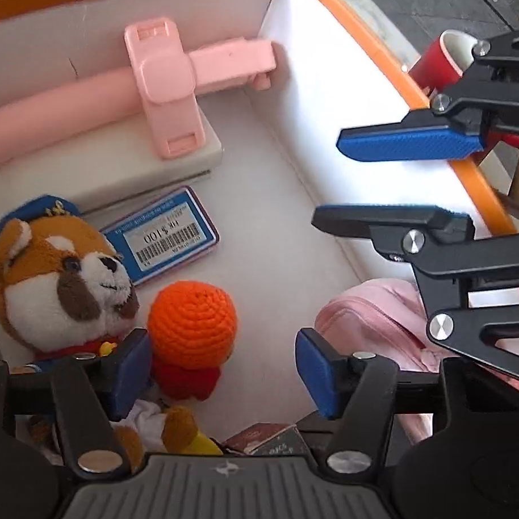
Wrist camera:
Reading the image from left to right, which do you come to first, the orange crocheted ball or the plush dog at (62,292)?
the plush dog
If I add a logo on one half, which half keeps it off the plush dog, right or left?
right
